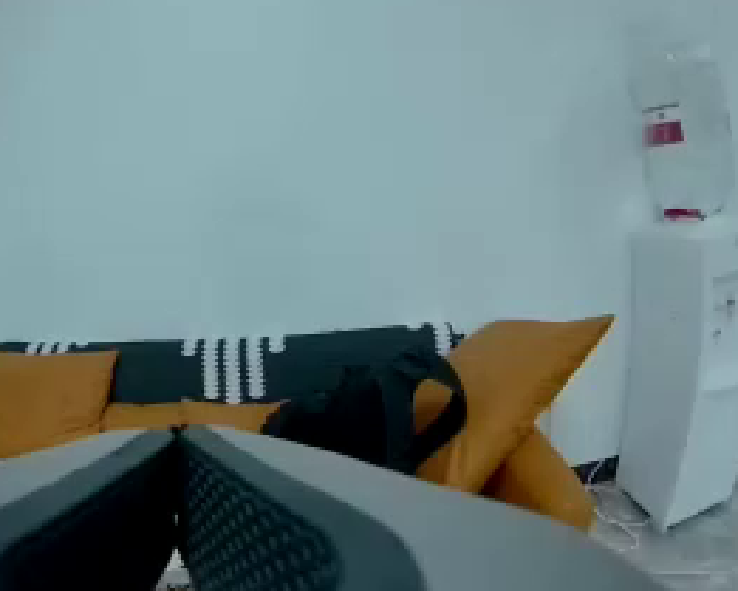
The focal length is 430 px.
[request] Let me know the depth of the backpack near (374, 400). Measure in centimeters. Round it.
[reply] 100
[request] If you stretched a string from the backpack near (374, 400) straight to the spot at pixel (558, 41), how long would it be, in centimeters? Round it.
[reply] 131
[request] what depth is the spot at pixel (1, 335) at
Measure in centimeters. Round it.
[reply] 133
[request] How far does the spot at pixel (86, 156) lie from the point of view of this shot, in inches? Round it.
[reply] 50
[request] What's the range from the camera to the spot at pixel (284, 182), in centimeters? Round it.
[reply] 138
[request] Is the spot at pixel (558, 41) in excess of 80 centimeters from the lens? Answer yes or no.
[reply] yes
